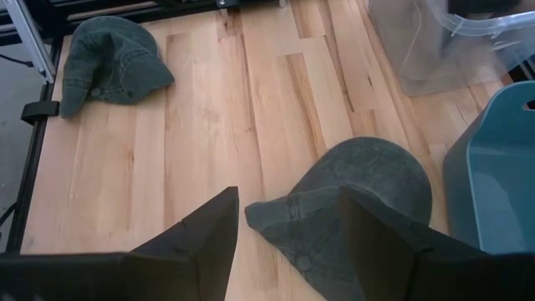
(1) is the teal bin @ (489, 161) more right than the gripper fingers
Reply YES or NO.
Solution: YES
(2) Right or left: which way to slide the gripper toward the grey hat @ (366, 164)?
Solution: Right, no doubt.
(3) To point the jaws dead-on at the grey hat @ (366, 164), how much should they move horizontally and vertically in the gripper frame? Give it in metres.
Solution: It's 0.112 m to the right and 0.074 m down.
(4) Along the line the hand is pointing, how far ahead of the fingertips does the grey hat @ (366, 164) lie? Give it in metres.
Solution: The grey hat @ (366, 164) is 0.209 m ahead.
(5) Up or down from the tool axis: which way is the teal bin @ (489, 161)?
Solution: To aim directly at the teal bin @ (489, 161), the end effector must shift, in its own frame, down.
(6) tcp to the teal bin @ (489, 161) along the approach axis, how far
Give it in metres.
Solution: It's 0.231 m.
